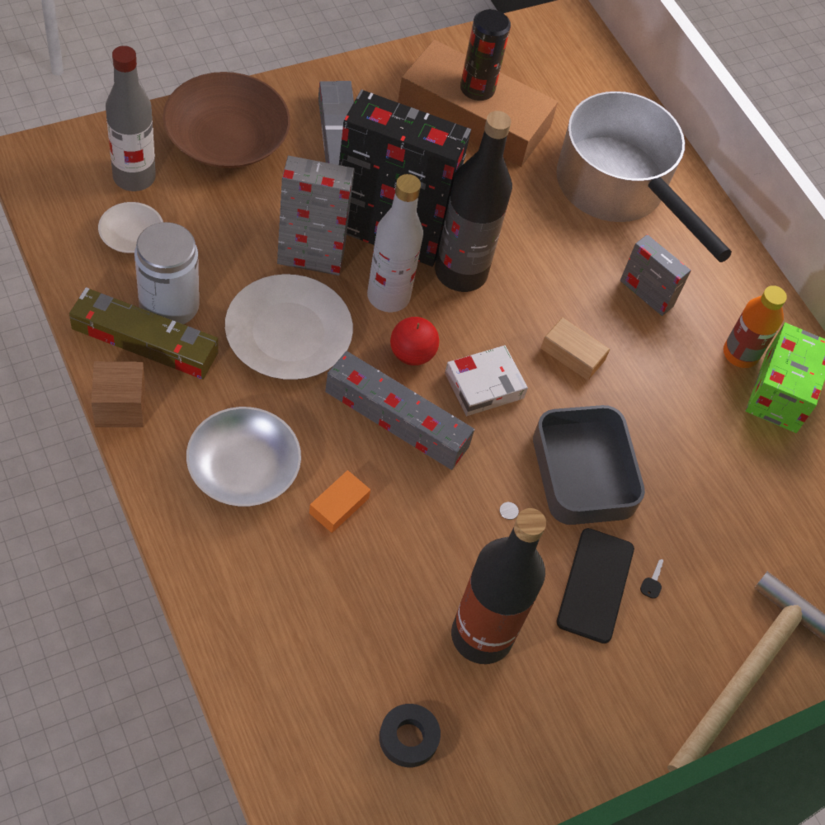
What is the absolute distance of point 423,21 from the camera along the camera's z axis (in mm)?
3462

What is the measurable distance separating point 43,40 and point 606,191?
6.183 ft

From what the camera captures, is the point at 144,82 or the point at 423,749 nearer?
the point at 423,749

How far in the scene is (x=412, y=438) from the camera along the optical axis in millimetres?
1717

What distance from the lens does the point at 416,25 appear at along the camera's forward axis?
3453mm

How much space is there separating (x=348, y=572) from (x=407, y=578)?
0.238 ft

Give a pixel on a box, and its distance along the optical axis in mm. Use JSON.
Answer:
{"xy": [313, 214], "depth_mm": 1756}

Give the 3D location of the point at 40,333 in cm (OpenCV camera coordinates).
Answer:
(-78.4, -16.6, 283.7)

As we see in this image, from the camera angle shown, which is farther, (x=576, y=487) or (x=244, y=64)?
(x=244, y=64)

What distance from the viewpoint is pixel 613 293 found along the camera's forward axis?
1.901 metres

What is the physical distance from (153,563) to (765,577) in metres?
0.748

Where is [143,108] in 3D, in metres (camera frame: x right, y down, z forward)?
(-0.354, -0.401, 1.776)

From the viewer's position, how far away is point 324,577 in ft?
5.324

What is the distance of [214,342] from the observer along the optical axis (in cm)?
173.2

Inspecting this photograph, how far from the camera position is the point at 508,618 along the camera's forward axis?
57.89 inches

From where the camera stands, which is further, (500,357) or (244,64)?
(244,64)

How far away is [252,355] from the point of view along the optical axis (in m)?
1.759

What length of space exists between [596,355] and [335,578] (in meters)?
0.473

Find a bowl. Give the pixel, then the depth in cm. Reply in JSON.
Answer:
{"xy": [226, 119], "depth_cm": 197.7}
